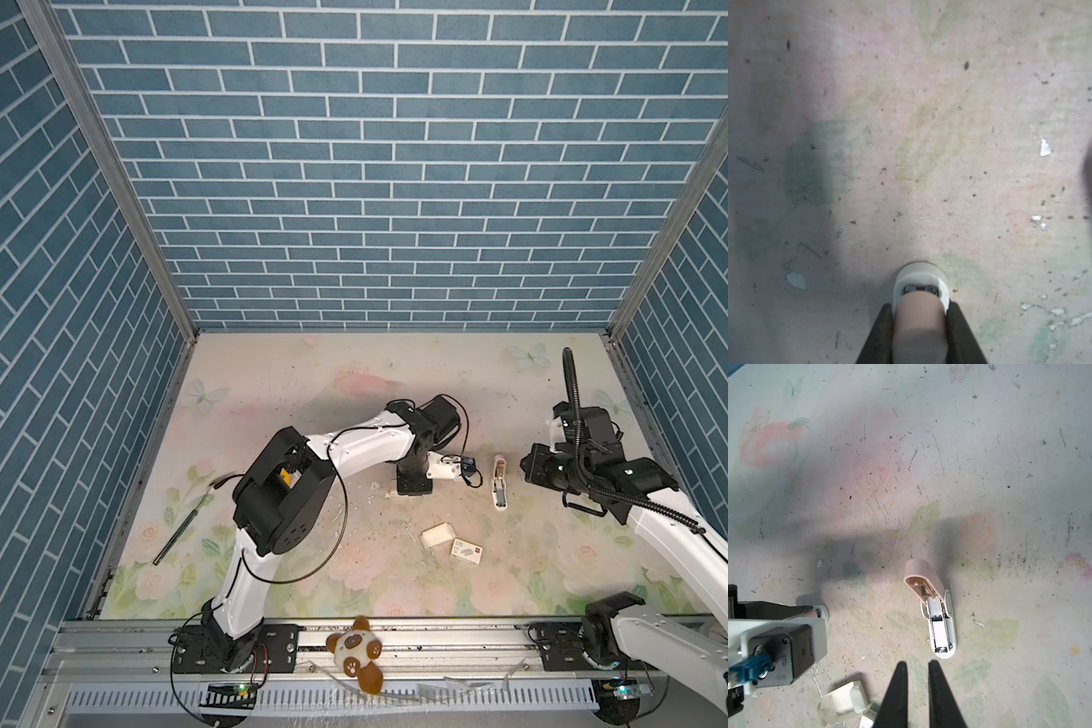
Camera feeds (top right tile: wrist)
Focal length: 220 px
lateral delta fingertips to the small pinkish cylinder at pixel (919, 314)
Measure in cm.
Right by 0.1 centimetres
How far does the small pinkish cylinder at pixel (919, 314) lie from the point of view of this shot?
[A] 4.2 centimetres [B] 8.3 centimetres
B
